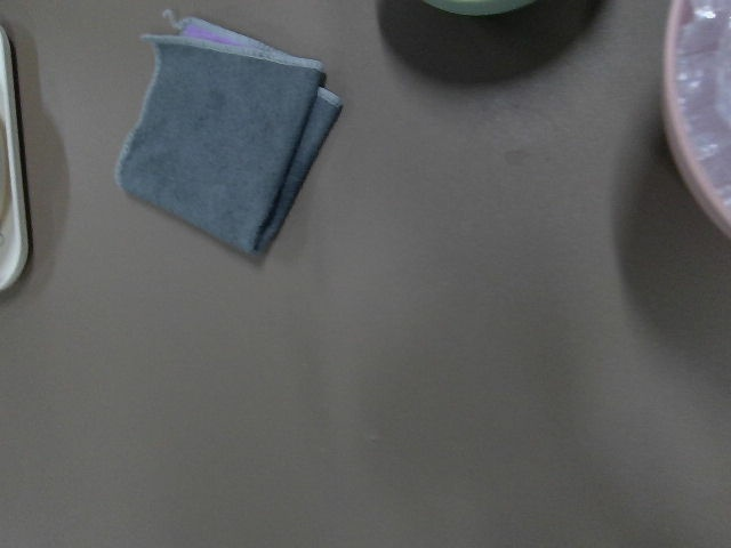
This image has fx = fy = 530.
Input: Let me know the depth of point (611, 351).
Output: Maybe 287 mm.
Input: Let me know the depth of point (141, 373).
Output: Maybe 377 mm.
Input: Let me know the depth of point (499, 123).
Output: Maybe 306 mm.
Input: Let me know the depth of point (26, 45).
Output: Maybe 417 mm.
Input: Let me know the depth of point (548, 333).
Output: Maybe 297 mm.
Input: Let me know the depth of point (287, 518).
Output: Maybe 341 mm.
